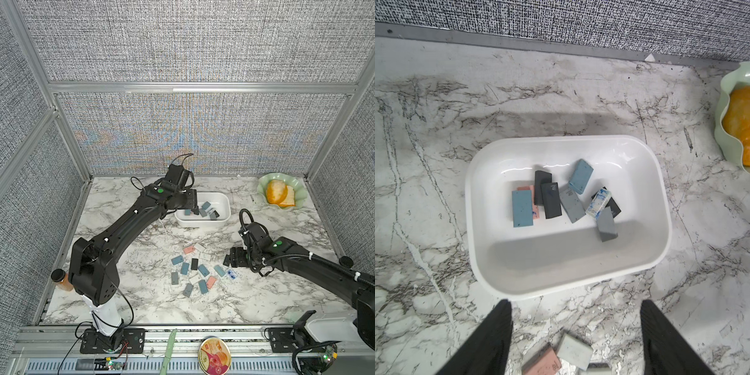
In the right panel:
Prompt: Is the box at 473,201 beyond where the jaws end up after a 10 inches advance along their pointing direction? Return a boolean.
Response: False

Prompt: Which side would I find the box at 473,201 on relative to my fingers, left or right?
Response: Left

